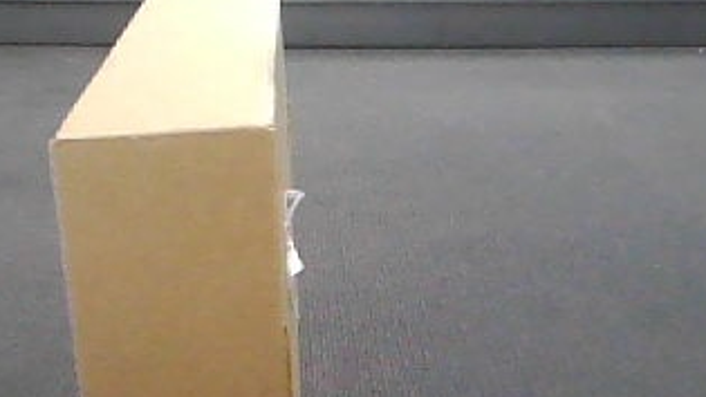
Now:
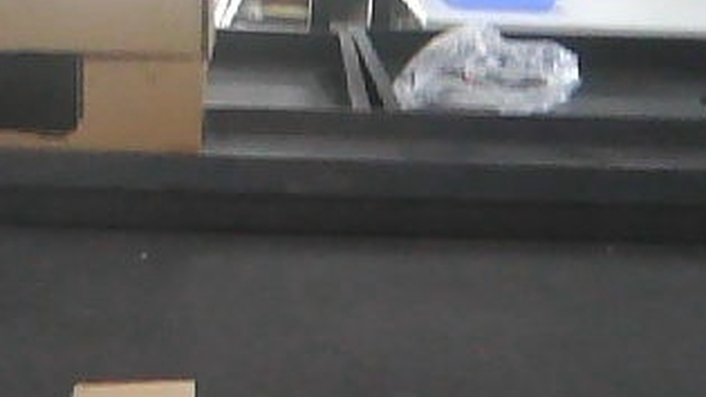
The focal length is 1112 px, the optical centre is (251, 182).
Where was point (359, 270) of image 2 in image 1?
[438, 65]
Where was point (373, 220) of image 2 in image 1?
[450, 29]
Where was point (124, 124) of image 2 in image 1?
out of view
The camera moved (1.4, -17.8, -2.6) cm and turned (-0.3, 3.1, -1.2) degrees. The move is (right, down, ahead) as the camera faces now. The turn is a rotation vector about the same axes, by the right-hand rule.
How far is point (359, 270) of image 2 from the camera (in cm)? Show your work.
Match in image 1: (438, 65)
Lens distortion: small
Corrected for the turn = (438, 65) rotated by (0.3, -3.1, 1.2) degrees = (379, 63)
Disparity in y = 63 - 270 = -207 px
Pixels from centre = 63 - 182 = -119 px
Depth = (focal length * move down - pixels from centre * move ahead) / disparity = (1112 * (-17.8) - (-119) * (-2.6)) / (-207) = (-19793.6 - 309.4) / (-207) = -20103 / (-207) = 97.1 cm
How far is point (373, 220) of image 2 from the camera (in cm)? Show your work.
Match in image 1: (450, 29)
Lens distortion: small
Corrected for the turn = (450, 29) rotated by (0.3, -3.1, 1.2) degrees = (392, 28)
Disparity in y = 28 - 220 = -192 px
Pixels from centre = 28 - 182 = -154 px
Depth = (focal length * move down - pixels from centre * move ahead) / disparity = (1112 * (-17.8) - (-154) * (-2.6)) / (-192) = (-19793.6 - 400.4) / (-192) = -20194 / (-192) = 105.2 cm
